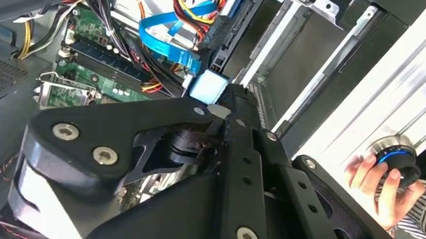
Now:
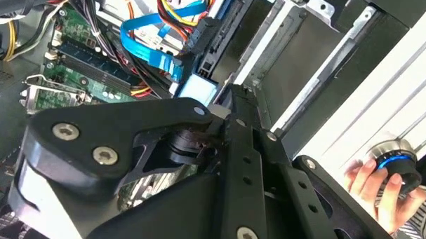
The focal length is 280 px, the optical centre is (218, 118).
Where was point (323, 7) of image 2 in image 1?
[328, 6]
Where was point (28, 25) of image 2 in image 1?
[42, 24]
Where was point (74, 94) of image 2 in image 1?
[85, 91]
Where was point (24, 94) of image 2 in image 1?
[38, 90]
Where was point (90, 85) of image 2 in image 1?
[101, 82]
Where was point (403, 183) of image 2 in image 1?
[401, 178]
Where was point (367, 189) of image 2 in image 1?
[367, 183]
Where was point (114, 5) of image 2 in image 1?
[125, 5]
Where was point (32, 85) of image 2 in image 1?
[46, 82]
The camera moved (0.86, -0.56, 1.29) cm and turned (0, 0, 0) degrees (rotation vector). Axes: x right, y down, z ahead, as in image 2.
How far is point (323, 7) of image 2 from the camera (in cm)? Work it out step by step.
In image 1: (328, 6)
Lens distortion: small
Without the rotation = (328, 6) rotated by (0, 0, 0) degrees = (328, 6)
Shift in x = 328 - 323 = 5 px, too small to triangulate
Estimated depth ~ 16.8 cm
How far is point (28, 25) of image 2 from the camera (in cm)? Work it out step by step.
In image 1: (42, 24)
Lens distortion: small
Without the rotation = (42, 24) rotated by (0, 0, 0) degrees = (42, 24)
Shift in x = 42 - 28 = 14 px
Pixels from centre = 42 - 218 = -176 px
Depth = (focal length * move right - pixels from centre * move ahead) / shift = (280 * 0.86 - (-176) * 1.29) / 14 = (240.8 - (-227.04)) / 14 = 467.84 / 14 = 33.4 cm
